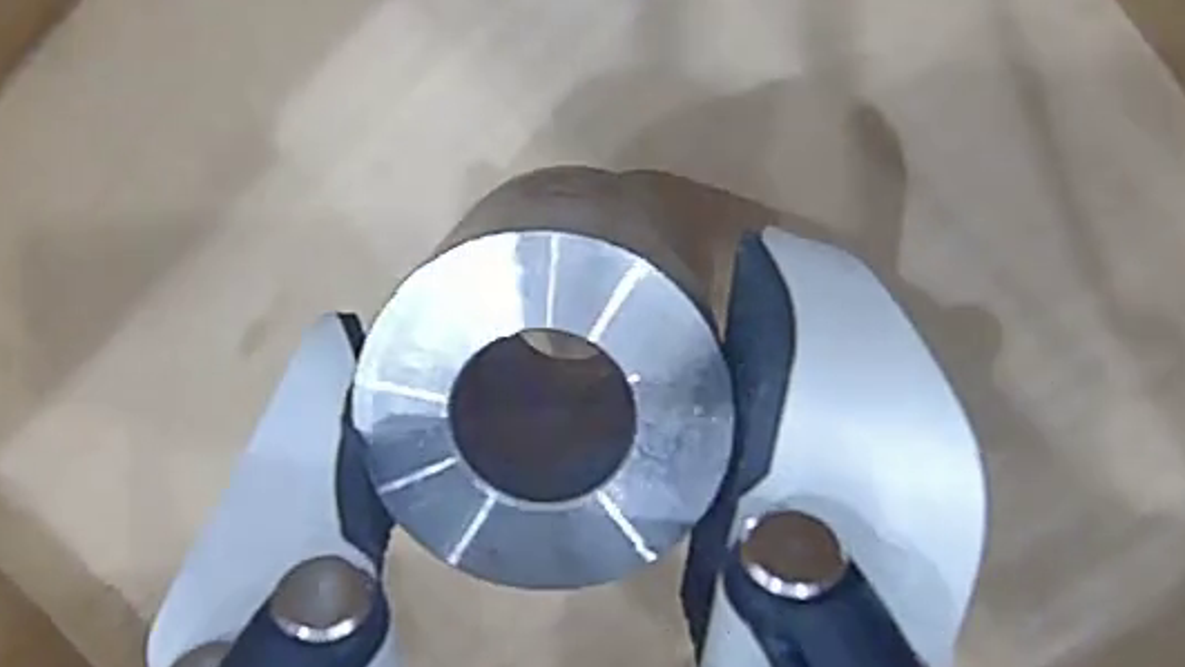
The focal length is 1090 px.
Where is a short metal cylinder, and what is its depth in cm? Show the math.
Position in the image: (538, 409)
Endpoints: (366, 448), (712, 328)
Apparent size = √((712 − 366)² + (448 − 328)²) = 366 px
Real size ≈ 3.7 cm
Depth = focal length × real size ÷ apparent size = 1090 × 3.7 ÷ 366 = 11.0 cm
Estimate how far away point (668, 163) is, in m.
0.18
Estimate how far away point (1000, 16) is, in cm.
16.7
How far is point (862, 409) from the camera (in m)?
0.10
